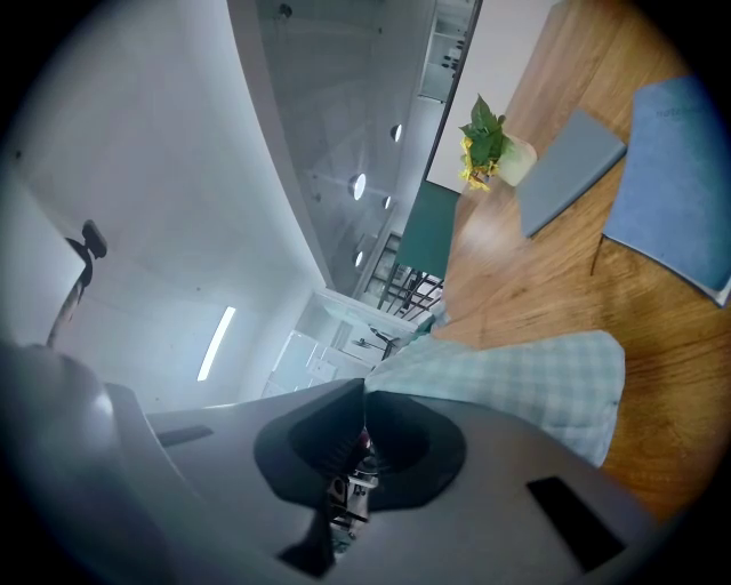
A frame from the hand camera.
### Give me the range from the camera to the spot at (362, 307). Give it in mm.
3369 millimetres.

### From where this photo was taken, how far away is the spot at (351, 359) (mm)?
3023 millimetres.

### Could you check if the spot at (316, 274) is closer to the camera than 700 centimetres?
Yep.

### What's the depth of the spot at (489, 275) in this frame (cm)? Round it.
34 centimetres.

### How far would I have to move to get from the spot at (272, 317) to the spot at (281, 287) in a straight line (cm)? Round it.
63 centimetres.

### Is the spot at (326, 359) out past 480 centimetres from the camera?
Nope.

